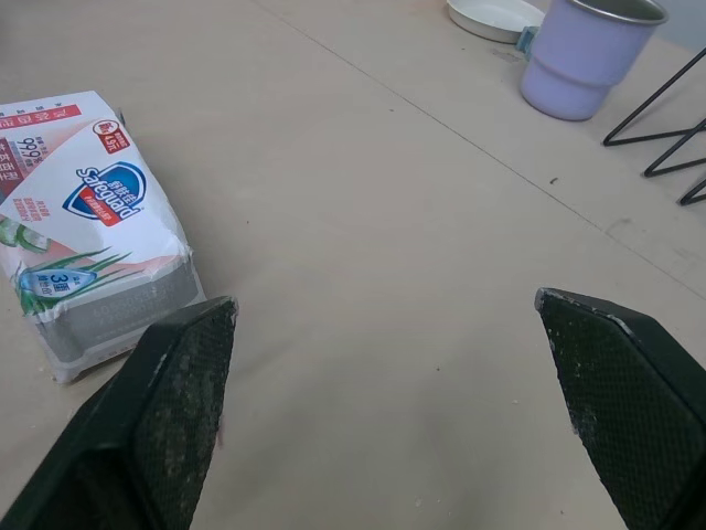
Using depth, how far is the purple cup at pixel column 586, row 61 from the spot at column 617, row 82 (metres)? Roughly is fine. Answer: That's roughly 0.03 m.
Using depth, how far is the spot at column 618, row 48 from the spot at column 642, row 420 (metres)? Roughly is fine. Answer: That's roughly 0.31 m.
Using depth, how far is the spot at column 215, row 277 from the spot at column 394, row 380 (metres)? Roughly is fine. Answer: That's roughly 0.09 m.
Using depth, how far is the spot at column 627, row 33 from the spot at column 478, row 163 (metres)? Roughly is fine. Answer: That's roughly 0.13 m.
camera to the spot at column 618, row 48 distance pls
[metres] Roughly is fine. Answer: 0.28 m or so.
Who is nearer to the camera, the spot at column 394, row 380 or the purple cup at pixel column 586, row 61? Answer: The spot at column 394, row 380, I think.
